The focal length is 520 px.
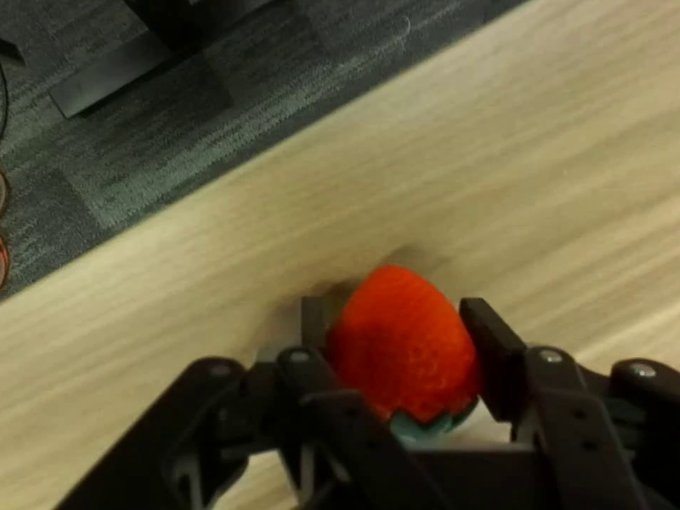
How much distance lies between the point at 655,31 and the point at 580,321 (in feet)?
0.339

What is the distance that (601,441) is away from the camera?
0.304ft

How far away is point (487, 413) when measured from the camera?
0.683ft

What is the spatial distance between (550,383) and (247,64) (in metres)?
1.177

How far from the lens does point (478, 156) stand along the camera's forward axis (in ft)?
0.603

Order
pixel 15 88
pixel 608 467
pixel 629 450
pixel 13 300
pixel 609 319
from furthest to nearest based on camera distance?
pixel 15 88 → pixel 609 319 → pixel 13 300 → pixel 629 450 → pixel 608 467

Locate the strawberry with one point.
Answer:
[406, 347]

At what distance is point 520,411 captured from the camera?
0.413 ft

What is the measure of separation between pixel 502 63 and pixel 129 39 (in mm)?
1146

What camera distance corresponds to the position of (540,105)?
183 mm

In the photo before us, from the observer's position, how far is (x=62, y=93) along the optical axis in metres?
1.066

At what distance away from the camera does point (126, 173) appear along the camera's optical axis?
1.176 m

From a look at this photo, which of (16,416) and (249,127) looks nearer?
(16,416)

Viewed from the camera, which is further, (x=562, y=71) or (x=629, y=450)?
(x=562, y=71)

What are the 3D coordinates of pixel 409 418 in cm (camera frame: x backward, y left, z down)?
(-14.1, -1.8, 4.4)

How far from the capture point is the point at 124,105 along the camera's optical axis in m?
1.144

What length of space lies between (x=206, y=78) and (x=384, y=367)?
1149mm

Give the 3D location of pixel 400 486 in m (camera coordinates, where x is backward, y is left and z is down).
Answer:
(-0.077, -0.009, 0.034)
